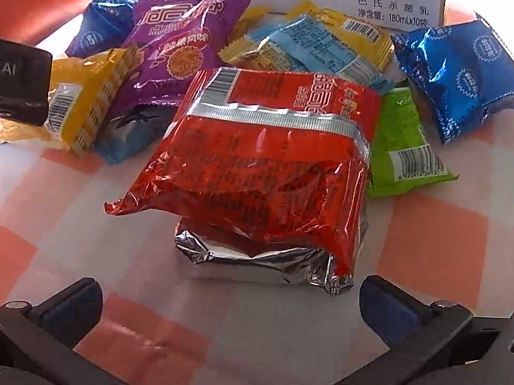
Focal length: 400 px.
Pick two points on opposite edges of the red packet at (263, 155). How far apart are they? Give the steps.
Real span: about 8.6 cm
Edge pixels: (167, 131), (366, 181)
Apparent span = sqrt((366 - 167)^2 + (181 - 131)^2) = 205 px
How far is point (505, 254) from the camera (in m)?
0.176
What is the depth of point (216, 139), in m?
0.159
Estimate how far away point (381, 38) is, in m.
0.257
